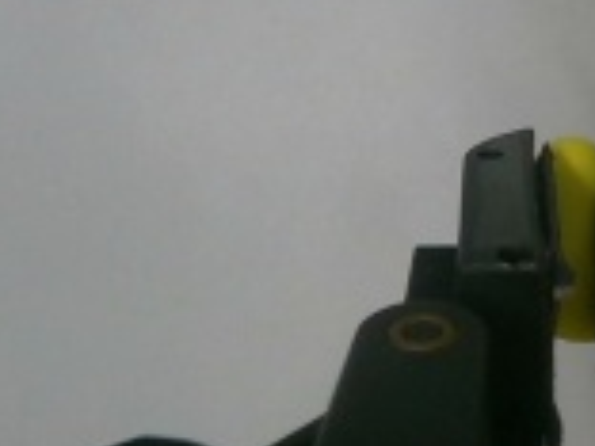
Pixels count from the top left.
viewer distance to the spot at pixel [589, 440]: 6.4 in
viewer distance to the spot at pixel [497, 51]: 7.0 in
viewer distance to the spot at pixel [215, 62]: 7.8 in
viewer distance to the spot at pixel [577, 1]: 6.9 in
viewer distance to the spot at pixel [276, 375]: 7.3 in
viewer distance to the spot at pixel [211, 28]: 7.9 in
